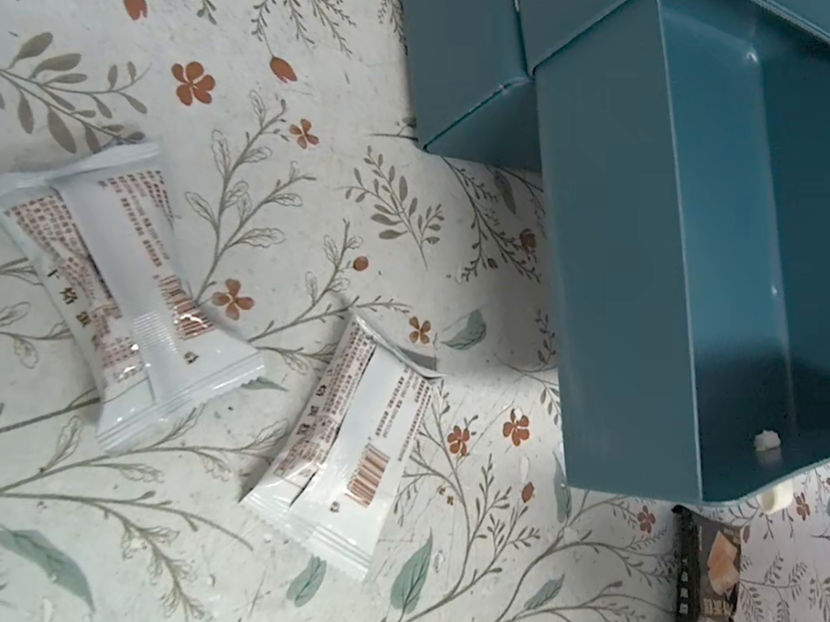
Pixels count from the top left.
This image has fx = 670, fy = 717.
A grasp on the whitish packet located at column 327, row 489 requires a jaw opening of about four centimetres.
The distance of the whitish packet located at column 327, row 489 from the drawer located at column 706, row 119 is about twenty-four centimetres.
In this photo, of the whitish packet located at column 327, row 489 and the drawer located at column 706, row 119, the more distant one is the drawer.
